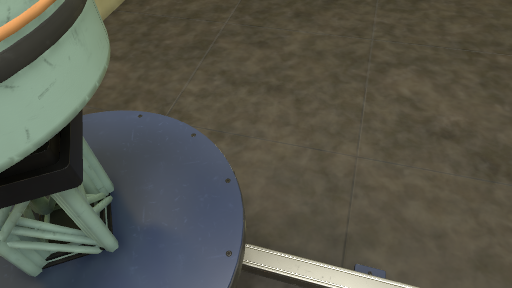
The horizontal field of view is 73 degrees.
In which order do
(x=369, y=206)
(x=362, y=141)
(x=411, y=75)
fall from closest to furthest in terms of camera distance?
(x=369, y=206) < (x=362, y=141) < (x=411, y=75)

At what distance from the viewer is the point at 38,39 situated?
0.223 metres

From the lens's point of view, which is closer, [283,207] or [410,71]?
[283,207]

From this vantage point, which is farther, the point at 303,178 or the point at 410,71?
the point at 410,71

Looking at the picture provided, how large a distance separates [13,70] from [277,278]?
59.9 cm

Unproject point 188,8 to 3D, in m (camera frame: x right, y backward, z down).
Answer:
(-0.280, -1.446, -0.561)

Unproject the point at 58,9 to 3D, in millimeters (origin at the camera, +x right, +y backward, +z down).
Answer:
(-134, -236, -91)

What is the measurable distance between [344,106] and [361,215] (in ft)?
1.176

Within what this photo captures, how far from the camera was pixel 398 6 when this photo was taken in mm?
1379

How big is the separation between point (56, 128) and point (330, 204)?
2.149 feet

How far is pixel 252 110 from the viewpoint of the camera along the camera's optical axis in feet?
3.369

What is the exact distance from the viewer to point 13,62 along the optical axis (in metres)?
0.212

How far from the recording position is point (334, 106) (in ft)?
3.353

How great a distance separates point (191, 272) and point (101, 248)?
133mm

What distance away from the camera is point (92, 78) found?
28.1cm

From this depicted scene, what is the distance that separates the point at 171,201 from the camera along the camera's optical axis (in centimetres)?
52.8

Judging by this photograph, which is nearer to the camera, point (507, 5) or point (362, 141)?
point (362, 141)

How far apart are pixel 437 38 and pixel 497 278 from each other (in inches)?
33.40

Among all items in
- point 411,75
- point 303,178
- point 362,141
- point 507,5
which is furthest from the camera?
point 507,5

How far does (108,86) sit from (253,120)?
19.84 inches

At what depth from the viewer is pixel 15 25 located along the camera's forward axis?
0.206 metres

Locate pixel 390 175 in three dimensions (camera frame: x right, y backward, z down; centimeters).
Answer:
(32.9, -85.3, 7.7)

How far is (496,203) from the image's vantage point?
790mm
